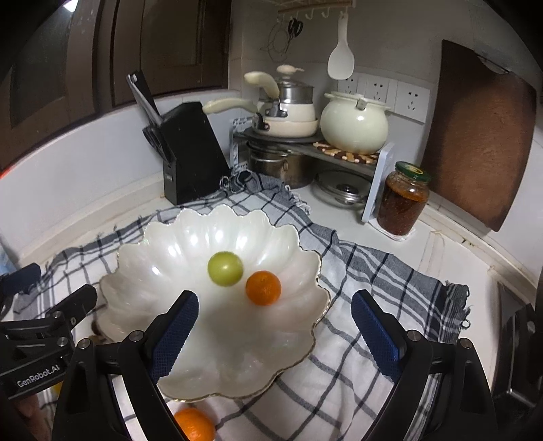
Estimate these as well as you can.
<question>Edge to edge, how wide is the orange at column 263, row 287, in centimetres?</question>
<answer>4.5</answer>
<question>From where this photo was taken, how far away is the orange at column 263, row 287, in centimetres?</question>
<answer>25.2</answer>
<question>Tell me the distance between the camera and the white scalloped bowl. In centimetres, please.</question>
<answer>22.1</answer>
